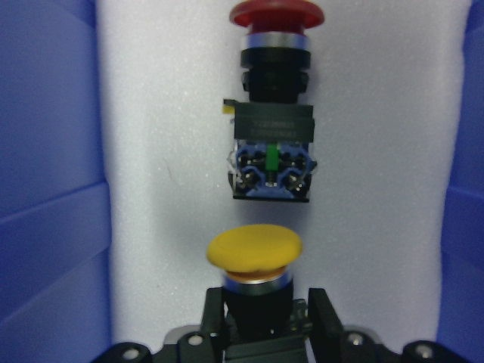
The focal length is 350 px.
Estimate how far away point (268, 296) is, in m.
0.14
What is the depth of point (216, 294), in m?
0.15
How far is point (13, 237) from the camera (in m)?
0.11
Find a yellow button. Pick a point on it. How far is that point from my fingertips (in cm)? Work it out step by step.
Where the fingertips would meet: pixel (271, 308), depth ≈ 16.0 cm
Yellow button: pixel (254, 247), depth ≈ 14.1 cm
Forward = object depth - fingertip depth = 14.1 - 16.0 = -1.9 cm
Right of the fingertips ≈ -0.8 cm
Down from the fingertips ≈ -3.1 cm
Straight-line distance = √(forward² + right² + down²) = √((-1.9)² + (-0.8)² + (-3.1)²) = 3.7 cm
